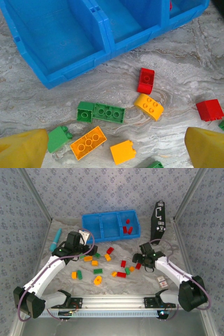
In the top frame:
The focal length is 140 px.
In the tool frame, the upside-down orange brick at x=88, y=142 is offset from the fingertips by 5.2 centimeters to the left, 14.3 centimeters down and 12.0 centimeters forward.
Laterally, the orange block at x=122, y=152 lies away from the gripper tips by 1.4 centimeters to the right.
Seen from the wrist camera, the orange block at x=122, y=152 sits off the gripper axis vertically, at 14.8 centimeters down.
